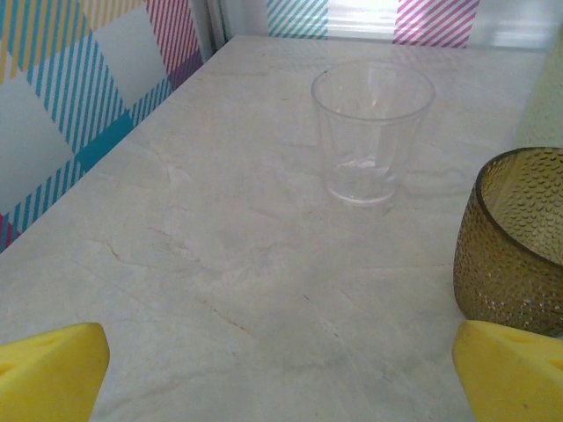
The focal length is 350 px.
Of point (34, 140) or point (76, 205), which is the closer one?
point (76, 205)

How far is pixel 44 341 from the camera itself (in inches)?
3.14

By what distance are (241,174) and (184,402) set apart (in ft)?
0.560

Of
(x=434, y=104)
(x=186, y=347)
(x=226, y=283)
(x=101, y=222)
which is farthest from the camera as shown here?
(x=434, y=104)

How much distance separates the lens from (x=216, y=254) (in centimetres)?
23.2

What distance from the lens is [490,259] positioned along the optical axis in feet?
0.458

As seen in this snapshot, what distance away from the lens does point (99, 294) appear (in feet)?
0.716

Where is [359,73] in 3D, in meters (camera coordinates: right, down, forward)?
(0.056, -0.094, 0.234)

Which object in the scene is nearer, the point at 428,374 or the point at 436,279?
the point at 428,374

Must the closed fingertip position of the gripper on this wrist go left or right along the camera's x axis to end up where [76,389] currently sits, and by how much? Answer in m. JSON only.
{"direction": "left", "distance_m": 0.048}

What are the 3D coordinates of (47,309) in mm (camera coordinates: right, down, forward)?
(-144, 61, 214)

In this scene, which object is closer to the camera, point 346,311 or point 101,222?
point 346,311

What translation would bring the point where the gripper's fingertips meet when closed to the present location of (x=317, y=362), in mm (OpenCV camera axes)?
(20, 43, 85)

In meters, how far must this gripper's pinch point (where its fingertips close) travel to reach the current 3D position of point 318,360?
0.098

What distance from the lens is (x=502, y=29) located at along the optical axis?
39.4 centimetres

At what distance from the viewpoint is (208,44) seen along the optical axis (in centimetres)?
51.1

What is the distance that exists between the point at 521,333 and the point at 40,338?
0.378ft

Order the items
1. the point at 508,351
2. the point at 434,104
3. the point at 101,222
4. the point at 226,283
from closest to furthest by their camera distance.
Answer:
the point at 508,351 → the point at 226,283 → the point at 101,222 → the point at 434,104

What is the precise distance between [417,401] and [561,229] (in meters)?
0.111

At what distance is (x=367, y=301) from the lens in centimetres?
19.9

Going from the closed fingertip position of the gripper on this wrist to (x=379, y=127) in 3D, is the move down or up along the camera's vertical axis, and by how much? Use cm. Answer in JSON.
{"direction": "up", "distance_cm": 8.3}

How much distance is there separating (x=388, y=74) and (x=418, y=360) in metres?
0.178

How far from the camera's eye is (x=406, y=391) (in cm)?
16.5

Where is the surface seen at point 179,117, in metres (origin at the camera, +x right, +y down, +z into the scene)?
(-0.100, -0.098, 0.356)

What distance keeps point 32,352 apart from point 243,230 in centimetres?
17.3

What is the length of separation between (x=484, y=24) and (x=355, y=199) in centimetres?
31.2

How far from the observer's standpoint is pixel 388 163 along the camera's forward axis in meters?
0.221
